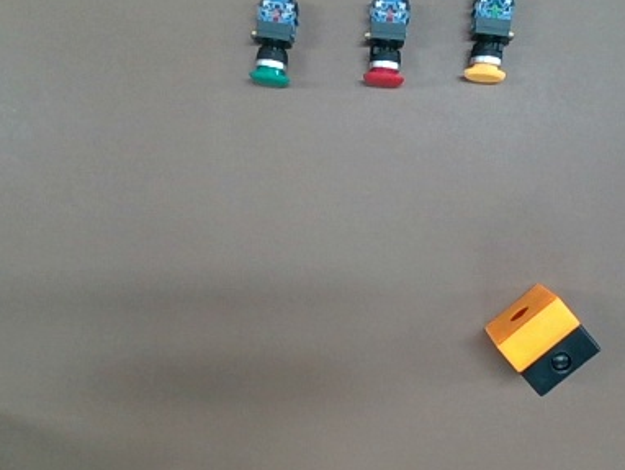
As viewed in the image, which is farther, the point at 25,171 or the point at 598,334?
the point at 25,171

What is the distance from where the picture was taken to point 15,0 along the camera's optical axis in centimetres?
65.1

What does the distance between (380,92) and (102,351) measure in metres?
0.394

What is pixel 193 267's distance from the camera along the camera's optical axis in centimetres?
66.1

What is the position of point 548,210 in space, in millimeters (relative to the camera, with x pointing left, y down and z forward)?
(-236, -24, 618)

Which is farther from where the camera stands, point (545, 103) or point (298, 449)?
point (298, 449)

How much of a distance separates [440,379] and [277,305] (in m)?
0.187

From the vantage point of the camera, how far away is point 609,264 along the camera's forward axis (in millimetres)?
617

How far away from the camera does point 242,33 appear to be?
0.632 m

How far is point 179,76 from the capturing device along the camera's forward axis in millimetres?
643

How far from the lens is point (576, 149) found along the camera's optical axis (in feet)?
2.000

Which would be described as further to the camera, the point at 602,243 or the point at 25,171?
the point at 25,171

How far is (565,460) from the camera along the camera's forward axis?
0.641m

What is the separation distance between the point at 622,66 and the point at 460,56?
156 millimetres

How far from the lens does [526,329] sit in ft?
1.832

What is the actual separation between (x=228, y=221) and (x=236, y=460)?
258 mm

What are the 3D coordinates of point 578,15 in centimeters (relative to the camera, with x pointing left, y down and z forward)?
(-25.3, -20.9, 59.6)

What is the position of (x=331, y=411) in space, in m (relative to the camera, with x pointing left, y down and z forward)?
(-0.020, 0.188, 0.662)

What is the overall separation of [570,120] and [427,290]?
21.7cm

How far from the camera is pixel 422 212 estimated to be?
24.86 inches

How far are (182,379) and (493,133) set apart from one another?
40.8cm
